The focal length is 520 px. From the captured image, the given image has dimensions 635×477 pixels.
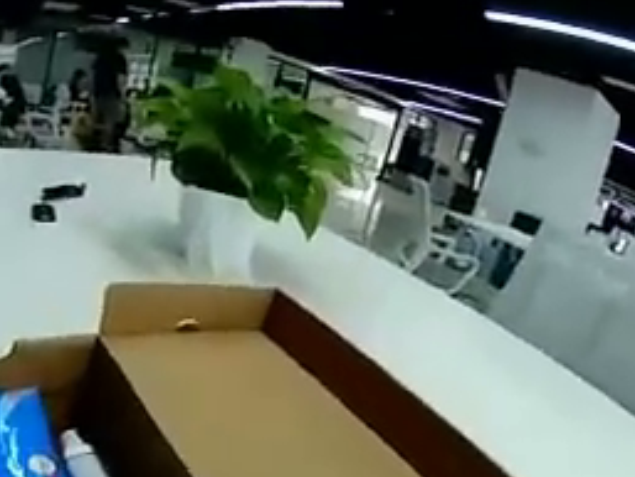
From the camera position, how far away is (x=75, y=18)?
4.863m

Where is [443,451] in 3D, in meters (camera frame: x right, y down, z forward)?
(0.084, 0.130, 0.305)

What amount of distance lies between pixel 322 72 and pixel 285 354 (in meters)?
5.437

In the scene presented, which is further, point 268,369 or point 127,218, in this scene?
point 127,218

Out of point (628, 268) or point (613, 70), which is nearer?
point (628, 268)

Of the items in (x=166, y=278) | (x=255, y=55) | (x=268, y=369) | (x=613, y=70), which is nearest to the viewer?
(x=268, y=369)

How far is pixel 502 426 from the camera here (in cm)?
60.4

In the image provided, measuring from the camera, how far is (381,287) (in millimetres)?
1034

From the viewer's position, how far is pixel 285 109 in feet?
2.651

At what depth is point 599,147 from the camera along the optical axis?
4900 millimetres

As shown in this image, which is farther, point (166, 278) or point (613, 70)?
point (613, 70)

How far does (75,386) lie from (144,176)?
1.263 meters

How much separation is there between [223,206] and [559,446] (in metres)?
0.607

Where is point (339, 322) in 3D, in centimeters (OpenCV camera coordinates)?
(3.4, 12.4, 77.2)

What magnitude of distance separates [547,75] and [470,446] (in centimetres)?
569.8

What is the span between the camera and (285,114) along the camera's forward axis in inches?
31.74

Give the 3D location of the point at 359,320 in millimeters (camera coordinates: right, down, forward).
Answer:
(67, 127, 816)

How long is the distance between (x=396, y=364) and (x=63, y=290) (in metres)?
0.454

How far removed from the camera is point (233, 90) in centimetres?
78.0

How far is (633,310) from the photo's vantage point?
94.3cm

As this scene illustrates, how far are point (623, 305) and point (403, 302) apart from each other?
0.488 meters

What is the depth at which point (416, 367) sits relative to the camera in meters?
0.701

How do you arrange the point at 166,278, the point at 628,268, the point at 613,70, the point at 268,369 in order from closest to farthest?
the point at 268,369 → the point at 166,278 → the point at 628,268 → the point at 613,70
